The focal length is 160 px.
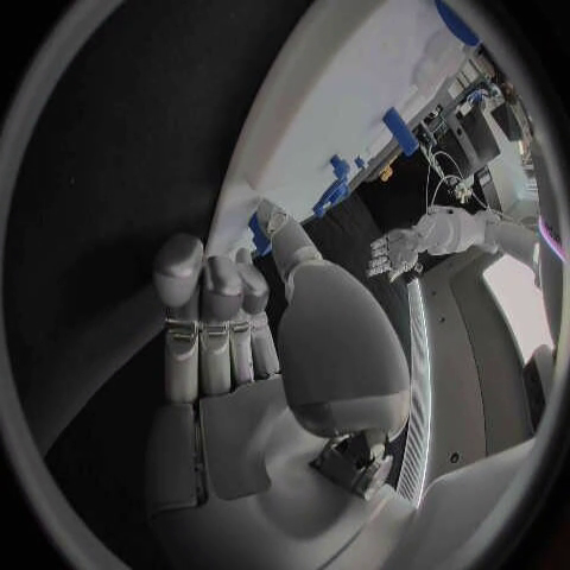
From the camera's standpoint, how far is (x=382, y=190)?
2.17 metres

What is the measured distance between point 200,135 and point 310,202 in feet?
0.75

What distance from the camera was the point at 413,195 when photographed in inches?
73.76

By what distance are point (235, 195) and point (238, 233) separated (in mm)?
57

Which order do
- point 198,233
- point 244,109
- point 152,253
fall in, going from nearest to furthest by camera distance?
point 244,109 < point 152,253 < point 198,233

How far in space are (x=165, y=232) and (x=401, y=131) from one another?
182mm

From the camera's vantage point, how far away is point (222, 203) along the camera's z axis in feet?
0.27

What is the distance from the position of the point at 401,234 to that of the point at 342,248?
101.4 centimetres

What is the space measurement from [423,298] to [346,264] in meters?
1.87

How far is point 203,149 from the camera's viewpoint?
0.05 meters

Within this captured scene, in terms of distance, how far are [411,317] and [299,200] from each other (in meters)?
2.70

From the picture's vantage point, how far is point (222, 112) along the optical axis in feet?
0.15

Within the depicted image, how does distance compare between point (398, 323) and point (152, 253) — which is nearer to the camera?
point (152, 253)

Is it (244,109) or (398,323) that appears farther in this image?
(398,323)

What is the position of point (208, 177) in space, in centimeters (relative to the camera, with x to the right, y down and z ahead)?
(-3.6, -4.4, 7.0)

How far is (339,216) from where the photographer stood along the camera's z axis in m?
1.53

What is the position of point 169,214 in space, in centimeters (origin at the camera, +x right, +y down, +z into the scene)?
(-5.6, -2.9, 6.7)

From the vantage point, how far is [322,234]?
4.066 ft

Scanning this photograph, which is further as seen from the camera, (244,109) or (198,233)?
(198,233)

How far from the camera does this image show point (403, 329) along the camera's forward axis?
1693mm

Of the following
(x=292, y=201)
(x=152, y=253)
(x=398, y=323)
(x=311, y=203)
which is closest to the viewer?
(x=152, y=253)

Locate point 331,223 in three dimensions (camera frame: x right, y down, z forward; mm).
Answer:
(477, -450, 1392)

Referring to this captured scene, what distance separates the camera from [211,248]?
0.405ft
